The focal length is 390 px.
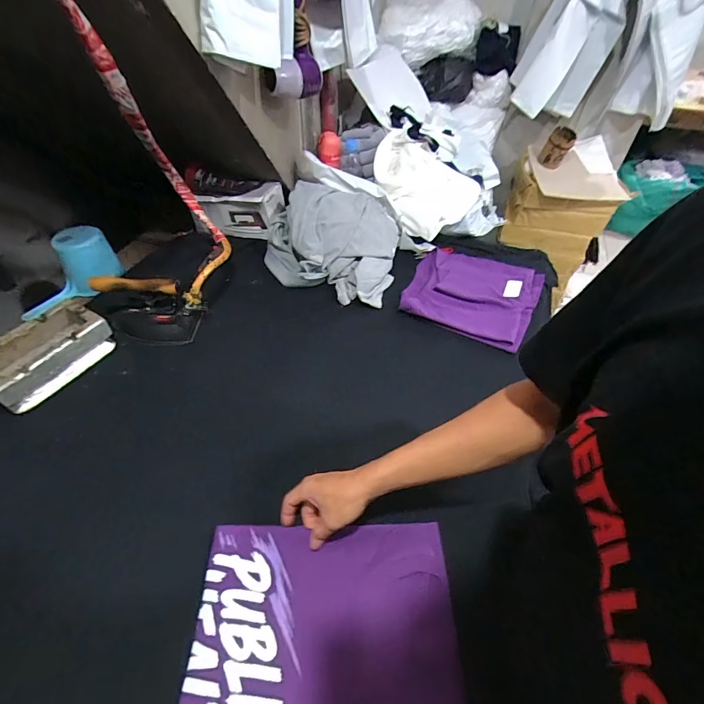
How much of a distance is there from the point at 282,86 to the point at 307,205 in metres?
0.24

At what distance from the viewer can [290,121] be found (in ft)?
3.03

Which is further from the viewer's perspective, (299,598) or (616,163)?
(616,163)

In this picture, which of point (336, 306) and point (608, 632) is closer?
point (608, 632)

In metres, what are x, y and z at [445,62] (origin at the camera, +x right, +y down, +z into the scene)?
(0.313, -0.971, 1.310)

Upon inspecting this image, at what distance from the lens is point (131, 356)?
2.607 feet

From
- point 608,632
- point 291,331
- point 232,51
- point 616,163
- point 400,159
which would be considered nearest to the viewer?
point 608,632

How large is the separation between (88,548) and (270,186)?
88.3 cm

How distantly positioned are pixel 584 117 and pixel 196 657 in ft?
5.82

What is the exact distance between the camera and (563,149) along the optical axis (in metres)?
1.33

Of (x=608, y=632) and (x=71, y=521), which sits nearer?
(x=608, y=632)

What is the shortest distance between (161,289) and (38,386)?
27.9cm

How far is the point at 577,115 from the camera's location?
1.35 m

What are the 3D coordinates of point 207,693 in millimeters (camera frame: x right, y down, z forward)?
(-163, 386, 441)

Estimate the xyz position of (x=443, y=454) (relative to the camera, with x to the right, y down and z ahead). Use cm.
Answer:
(11.5, 12.7, 48.7)

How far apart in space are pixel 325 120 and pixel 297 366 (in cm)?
66.9

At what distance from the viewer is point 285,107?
867mm

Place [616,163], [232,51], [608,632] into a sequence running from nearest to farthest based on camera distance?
[608,632] < [232,51] < [616,163]

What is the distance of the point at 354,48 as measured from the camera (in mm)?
1002

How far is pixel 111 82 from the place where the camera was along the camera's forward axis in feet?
1.88

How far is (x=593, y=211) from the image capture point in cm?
136.0

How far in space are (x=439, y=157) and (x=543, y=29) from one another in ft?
1.87

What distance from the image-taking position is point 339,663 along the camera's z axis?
1.562 ft
